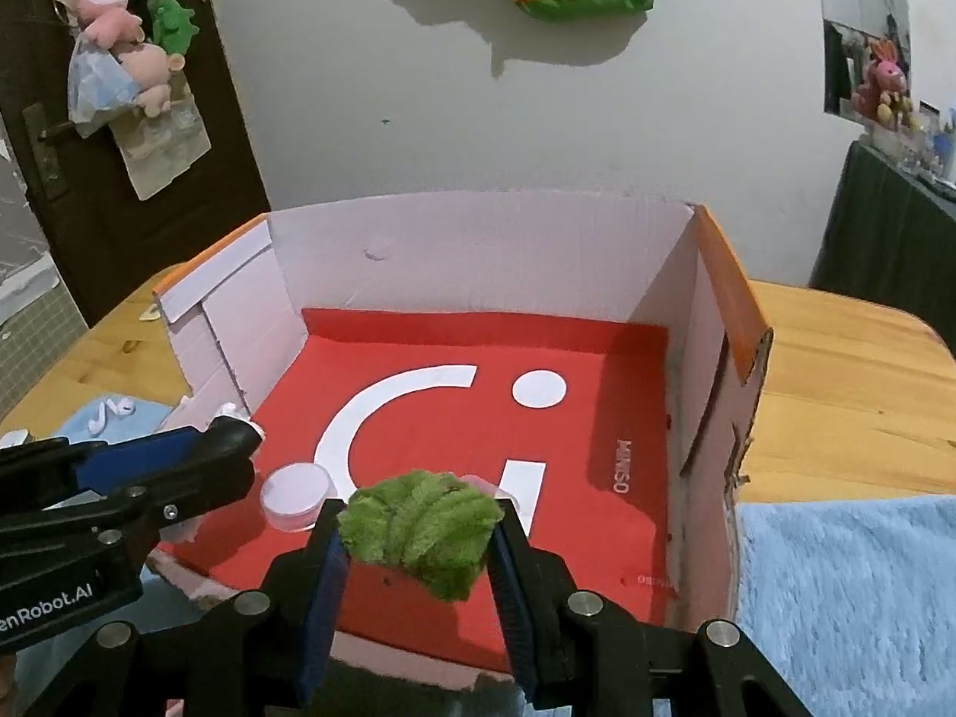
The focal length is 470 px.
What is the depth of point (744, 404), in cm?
13.5
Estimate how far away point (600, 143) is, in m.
1.028
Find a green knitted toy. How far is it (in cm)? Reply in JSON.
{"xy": [428, 524], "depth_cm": 10.2}
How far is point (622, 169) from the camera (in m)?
1.049
